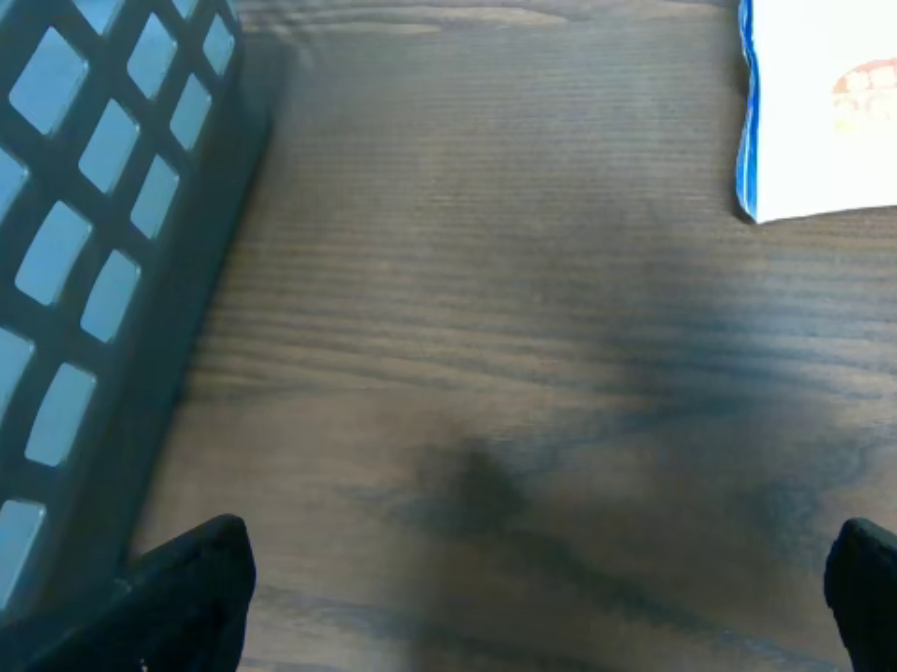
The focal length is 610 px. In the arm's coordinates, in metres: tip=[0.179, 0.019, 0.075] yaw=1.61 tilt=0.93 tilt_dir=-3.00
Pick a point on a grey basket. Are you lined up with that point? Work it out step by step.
Grey basket: pixel (101, 127)
Spot straight below the gripper: (571, 592)
Error right in the picture: about -0.119 m
Error up in the picture: about 0.110 m
Picture right, in the arm's axes = (cos(yaw), sin(yaw)) = (cos(1.61), sin(1.61)) = (-0.039, 0.999)
Picture up, in the arm's axes = (-sin(yaw), cos(yaw)) = (-0.999, -0.039)
Move = error right * picture right + error up * picture up = -0.119 * (-0.039, 0.999) + 0.110 * (-0.999, -0.039) = (-0.105, -0.123) m
Goal = tip + move = (0.179, 0.019) + (-0.105, -0.123) = (0.074, -0.104) m
Distance to move = sqrt((-0.105)^2 + (-0.123)^2) = 0.162 m
Lined up (within 0.02 m)? 0.162 >= 0.02, so no
